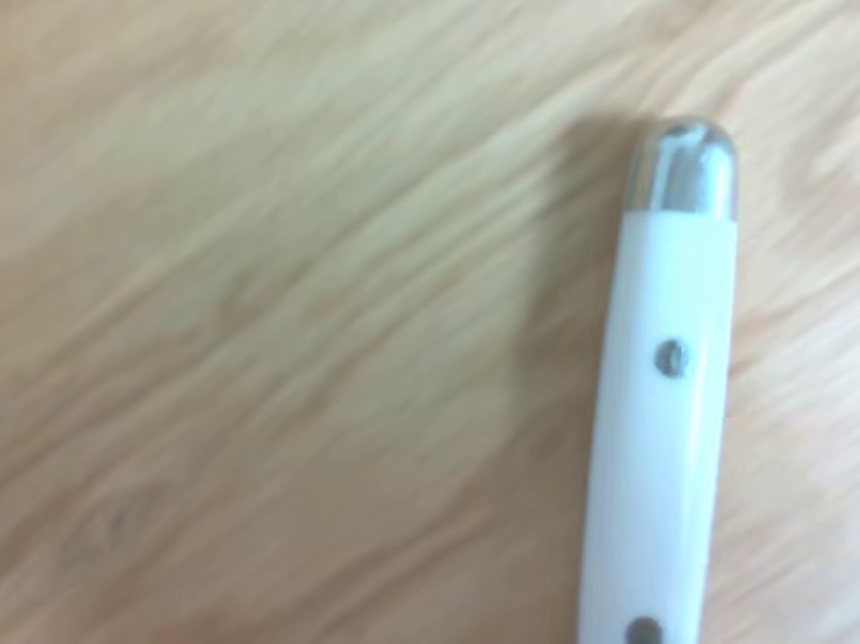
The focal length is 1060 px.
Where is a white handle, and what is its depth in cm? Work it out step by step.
Location: (657, 444)
Edge pixels: (594, 424), (719, 436)
Size in the image = sqrt((719 - 594)^2 + (436 - 424)^2) = 126 px
Actual size: about 1.6 cm
Depth = focal length * actual size / size in the image = 1060 * 1.6 / 126 = 13.5 cm
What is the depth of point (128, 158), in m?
0.159
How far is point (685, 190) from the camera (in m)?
0.139
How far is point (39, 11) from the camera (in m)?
0.162
